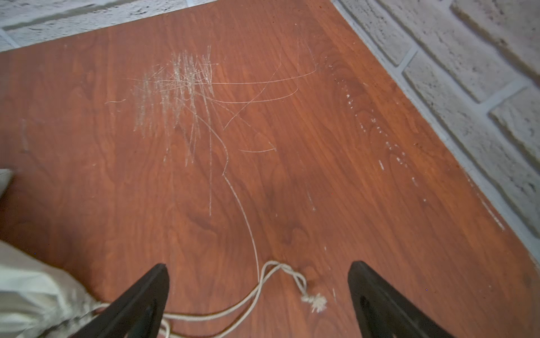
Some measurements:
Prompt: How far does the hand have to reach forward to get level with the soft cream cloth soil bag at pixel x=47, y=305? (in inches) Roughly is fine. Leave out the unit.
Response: 1

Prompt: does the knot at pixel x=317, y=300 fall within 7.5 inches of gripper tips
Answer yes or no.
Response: Yes.

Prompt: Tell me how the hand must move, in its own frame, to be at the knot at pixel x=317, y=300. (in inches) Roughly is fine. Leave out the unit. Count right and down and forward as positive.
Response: 2, 4, 2

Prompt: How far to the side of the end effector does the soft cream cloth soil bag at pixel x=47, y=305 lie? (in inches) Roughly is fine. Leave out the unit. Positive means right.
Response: -7

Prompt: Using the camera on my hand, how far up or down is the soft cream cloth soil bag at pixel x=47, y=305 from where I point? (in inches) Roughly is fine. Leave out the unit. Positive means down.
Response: 3

